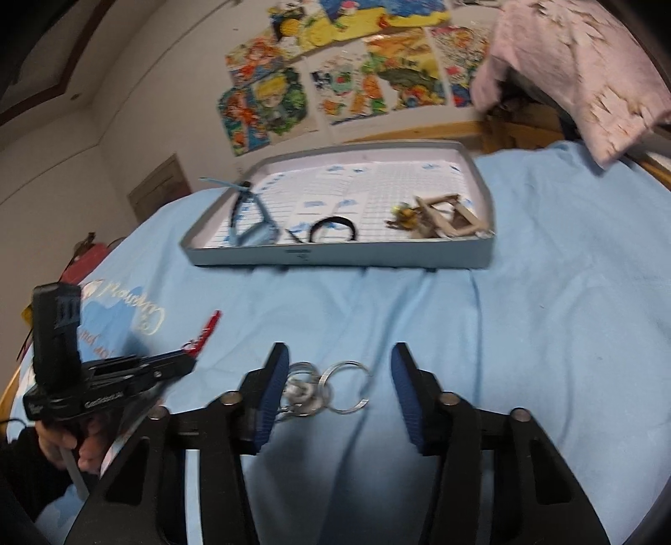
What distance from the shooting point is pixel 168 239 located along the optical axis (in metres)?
0.344

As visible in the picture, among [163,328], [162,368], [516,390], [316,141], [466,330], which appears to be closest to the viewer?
[516,390]

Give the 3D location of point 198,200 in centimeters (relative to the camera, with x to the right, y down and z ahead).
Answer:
(-25.0, -14.8, 39.9)

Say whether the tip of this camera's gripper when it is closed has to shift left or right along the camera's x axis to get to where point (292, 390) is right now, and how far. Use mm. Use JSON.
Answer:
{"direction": "left", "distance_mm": 27}

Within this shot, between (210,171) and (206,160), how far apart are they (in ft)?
0.226

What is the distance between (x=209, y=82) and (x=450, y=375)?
1545 mm

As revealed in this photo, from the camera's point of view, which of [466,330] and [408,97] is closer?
[466,330]

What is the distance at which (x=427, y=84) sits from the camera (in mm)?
739

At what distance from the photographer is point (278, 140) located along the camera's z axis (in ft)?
3.504

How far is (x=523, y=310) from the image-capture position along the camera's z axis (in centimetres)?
11.8

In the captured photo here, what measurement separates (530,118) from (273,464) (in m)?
0.877

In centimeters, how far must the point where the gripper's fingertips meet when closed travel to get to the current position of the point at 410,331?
4.7

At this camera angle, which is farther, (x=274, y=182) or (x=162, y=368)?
(x=274, y=182)

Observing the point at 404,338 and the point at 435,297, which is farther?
the point at 435,297

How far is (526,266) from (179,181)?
5.996 ft

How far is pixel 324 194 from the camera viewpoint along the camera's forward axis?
0.321 meters

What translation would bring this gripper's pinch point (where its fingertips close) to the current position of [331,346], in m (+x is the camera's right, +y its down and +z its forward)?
(-0.005, 0.004, 0.032)

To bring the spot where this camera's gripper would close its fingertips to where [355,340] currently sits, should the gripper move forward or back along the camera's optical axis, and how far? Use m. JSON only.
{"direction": "forward", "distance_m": 0.026}

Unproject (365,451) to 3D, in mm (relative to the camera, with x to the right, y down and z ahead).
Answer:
(12, 74, 96)

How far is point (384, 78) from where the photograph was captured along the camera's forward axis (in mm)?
776

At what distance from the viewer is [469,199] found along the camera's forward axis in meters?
0.249

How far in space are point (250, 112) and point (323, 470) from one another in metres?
1.351

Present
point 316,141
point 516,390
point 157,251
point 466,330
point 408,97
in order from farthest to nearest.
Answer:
point 316,141
point 408,97
point 157,251
point 466,330
point 516,390

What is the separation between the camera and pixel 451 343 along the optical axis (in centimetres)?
12.8

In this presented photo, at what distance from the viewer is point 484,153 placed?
80.1cm

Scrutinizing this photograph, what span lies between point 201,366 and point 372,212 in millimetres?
222

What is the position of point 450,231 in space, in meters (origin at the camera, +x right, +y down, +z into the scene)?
(0.084, -0.039, 0.178)
